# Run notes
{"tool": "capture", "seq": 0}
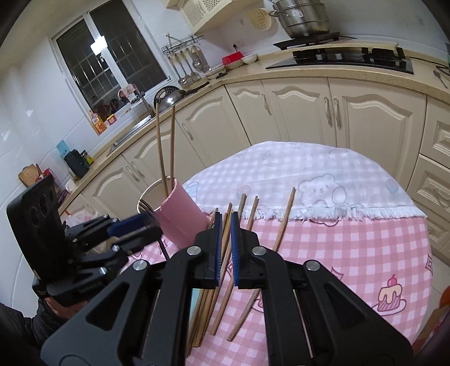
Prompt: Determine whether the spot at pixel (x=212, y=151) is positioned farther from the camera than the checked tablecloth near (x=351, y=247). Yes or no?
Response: Yes.

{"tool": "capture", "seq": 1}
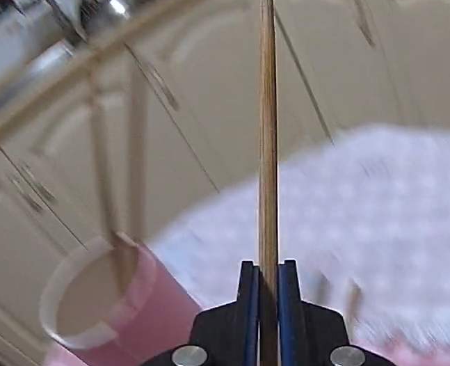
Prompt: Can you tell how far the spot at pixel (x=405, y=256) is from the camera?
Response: 0.28 meters.

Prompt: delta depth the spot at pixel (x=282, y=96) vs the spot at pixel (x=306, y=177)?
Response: 0.95 meters.

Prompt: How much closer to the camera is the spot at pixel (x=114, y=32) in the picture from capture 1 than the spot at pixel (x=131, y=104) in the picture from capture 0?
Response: 0.22 meters.

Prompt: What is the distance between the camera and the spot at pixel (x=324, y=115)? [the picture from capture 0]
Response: 0.65 meters.

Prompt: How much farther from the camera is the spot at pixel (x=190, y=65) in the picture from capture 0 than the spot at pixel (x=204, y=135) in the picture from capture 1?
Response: 0.21 meters.

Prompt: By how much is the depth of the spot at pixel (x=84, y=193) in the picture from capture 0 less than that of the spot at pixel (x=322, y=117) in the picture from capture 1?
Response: 0.54 meters.

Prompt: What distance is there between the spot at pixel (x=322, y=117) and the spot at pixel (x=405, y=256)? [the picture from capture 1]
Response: 1.21 meters.

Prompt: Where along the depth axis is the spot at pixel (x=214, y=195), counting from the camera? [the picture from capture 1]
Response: 1.35 meters.

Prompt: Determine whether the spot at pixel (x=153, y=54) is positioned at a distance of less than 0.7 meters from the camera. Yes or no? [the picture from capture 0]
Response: No.

